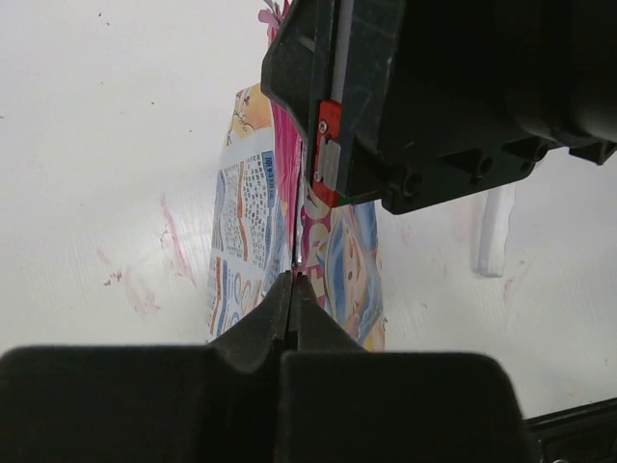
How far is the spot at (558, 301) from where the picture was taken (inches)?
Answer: 17.3 inches
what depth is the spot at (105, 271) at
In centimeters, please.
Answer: 45.1 centimeters
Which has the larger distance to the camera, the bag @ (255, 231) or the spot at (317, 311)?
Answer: the bag @ (255, 231)
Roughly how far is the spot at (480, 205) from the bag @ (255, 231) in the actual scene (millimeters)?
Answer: 309 millimeters
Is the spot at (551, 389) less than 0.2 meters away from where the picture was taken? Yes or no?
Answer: no
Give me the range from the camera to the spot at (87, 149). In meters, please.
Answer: 0.448 meters
